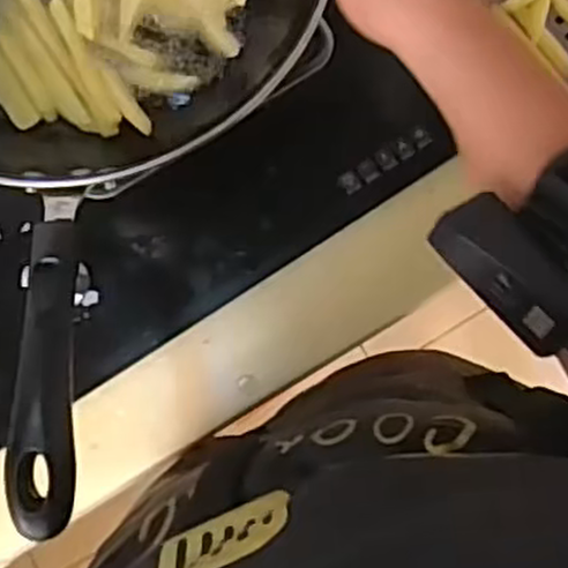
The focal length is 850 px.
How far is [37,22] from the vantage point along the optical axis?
1.976ft

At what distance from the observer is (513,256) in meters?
0.346

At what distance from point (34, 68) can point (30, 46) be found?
0.017 metres

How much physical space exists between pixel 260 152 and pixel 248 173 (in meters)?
0.018

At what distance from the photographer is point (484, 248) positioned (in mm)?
347

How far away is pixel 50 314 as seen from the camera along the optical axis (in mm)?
471

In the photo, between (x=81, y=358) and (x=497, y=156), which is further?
(x=81, y=358)

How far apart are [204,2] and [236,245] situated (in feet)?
0.580

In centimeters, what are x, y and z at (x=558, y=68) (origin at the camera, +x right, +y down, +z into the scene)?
(20.4, -16.1, 60.8)

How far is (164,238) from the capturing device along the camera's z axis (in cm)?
64.7

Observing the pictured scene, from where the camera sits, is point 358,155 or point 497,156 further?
point 358,155

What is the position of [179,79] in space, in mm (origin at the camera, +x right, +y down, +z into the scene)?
(-72, -142, 588)

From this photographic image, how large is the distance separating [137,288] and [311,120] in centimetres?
18.0

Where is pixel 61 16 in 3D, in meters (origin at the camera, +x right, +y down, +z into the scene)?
(-0.155, -0.188, 0.600)

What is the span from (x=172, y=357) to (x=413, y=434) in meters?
0.276

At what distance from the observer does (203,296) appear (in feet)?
2.114

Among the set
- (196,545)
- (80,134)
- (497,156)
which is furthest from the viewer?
(80,134)

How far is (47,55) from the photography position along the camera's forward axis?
0.598 m

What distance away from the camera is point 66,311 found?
1.558 feet

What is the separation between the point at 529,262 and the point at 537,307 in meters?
0.021

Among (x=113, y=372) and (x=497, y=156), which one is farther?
(x=113, y=372)

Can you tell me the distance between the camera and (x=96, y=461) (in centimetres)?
63.6

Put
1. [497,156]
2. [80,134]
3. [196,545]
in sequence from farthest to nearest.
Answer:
[80,134]
[497,156]
[196,545]
